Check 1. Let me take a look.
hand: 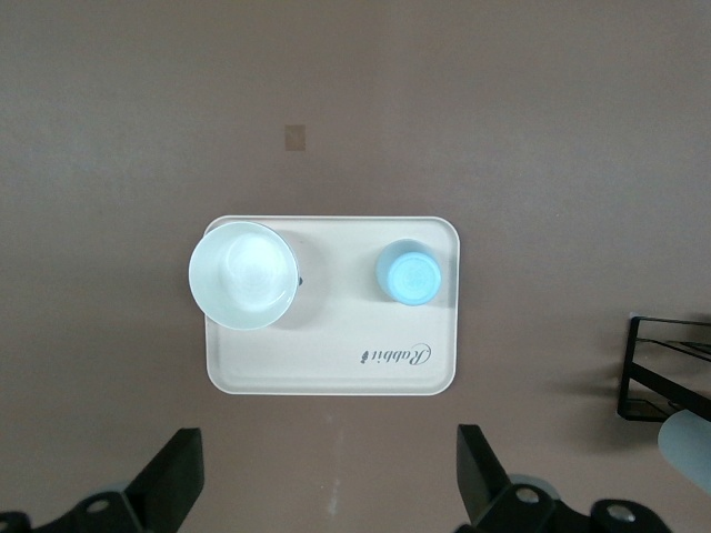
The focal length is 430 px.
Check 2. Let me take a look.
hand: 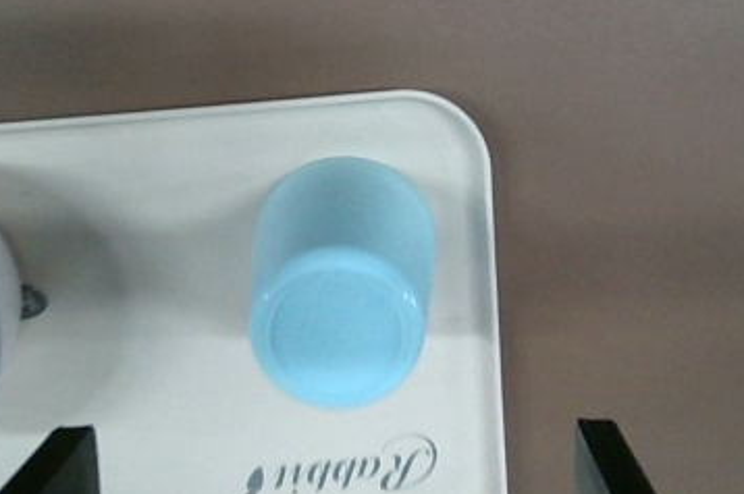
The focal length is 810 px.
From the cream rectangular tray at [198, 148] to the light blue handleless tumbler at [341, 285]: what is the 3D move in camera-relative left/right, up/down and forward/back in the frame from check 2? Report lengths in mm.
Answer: 63 mm right, then 41 mm down, then 76 mm back
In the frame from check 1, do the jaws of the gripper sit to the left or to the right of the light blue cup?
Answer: left
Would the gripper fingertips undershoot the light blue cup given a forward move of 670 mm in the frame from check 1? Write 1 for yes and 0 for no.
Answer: 0
